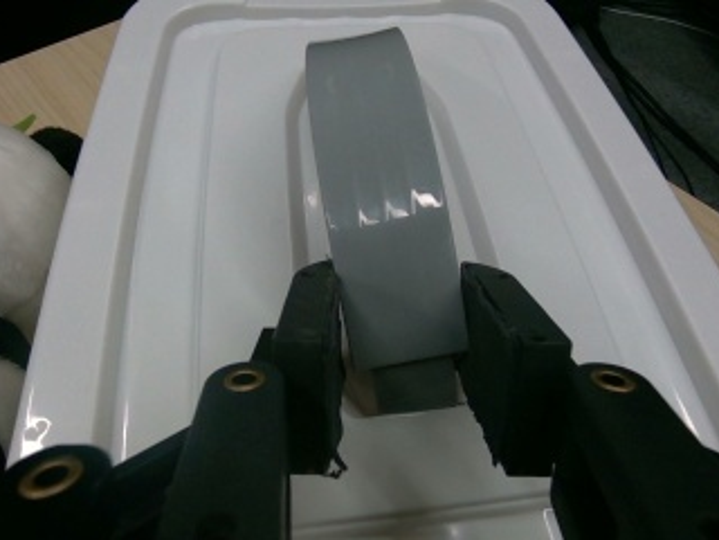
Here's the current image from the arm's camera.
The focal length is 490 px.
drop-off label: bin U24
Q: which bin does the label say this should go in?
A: it should go in bin U24.
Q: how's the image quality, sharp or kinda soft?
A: a bit soft and grainy
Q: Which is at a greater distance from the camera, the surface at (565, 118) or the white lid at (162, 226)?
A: The farther one is the surface at (565, 118).
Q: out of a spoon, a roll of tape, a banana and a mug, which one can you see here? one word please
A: tape
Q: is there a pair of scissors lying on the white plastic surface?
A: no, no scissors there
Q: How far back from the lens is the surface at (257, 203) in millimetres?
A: Its depth is about 164 mm.
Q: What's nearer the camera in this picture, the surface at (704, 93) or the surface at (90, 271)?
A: Pretty sure it's the surface at (90, 271).
